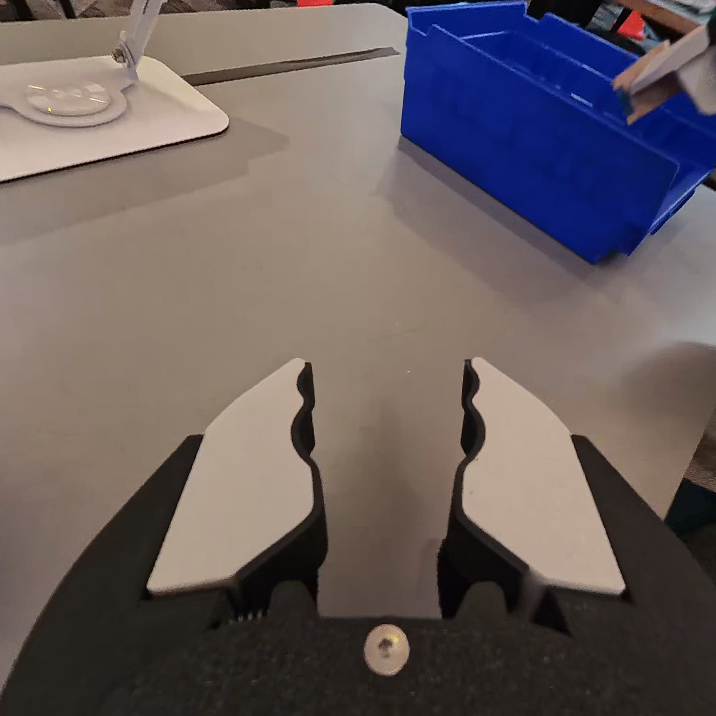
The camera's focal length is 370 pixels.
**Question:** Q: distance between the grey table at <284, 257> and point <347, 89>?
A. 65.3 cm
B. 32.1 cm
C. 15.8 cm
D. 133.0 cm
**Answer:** B

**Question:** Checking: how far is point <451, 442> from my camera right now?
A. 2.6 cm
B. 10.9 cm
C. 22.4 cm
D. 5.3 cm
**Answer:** C

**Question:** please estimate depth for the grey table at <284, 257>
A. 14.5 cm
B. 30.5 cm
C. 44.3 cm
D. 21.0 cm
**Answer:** B

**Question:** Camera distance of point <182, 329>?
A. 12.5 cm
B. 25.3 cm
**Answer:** B

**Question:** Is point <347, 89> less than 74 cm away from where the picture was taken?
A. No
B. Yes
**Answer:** B

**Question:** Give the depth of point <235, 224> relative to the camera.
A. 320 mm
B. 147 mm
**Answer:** A

